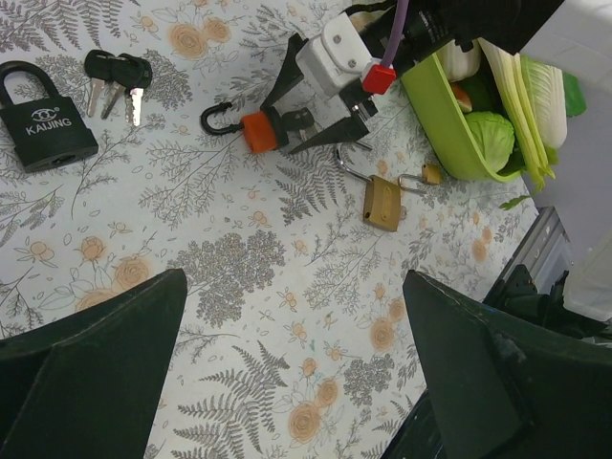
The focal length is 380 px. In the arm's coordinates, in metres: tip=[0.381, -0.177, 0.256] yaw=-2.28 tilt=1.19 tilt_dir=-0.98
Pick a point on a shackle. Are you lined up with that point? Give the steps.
Shackle: pixel (41, 74)
Where the gripper would land if lowered vertically: (158, 302)
Error right in the image: about -0.115 m
Error up in the image: about 0.182 m
Image right, in the arm's axes = (cos(yaw), sin(yaw)) = (cos(-2.28), sin(-2.28)) = (-0.651, -0.759)
Image up, in the arm's axes = (-sin(yaw), cos(yaw)) = (0.759, -0.651)
Move = error right * image right + error up * image up = -0.115 * (-0.651, -0.759) + 0.182 * (0.759, -0.651) = (0.213, -0.031) m
Goal = tip + move = (0.381, -0.177) + (0.213, -0.031) = (0.594, -0.208) m
Distance to move = sqrt(0.213^2 + (-0.031)^2) = 0.215 m
Lined up (within 0.02 m)? 0.215 >= 0.02, so no
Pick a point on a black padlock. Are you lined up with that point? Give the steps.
Black padlock: pixel (50, 133)
Where the gripper would land if lowered vertically: (158, 302)
Error right in the image: about -0.102 m
Error up in the image: about 0.126 m
Image right, in the arm's axes = (cos(yaw), sin(yaw)) = (cos(-2.28), sin(-2.28)) = (-0.651, -0.759)
Image up, in the arm's axes = (-sin(yaw), cos(yaw)) = (0.759, -0.651)
Move = error right * image right + error up * image up = -0.102 * (-0.651, -0.759) + 0.126 * (0.759, -0.651) = (0.162, -0.005) m
Goal = tip + move = (0.381, -0.177) + (0.162, -0.005) = (0.543, -0.182) m
Distance to move = sqrt(0.162^2 + (-0.005)^2) = 0.162 m
Lined up (within 0.02 m)? 0.162 >= 0.02, so no
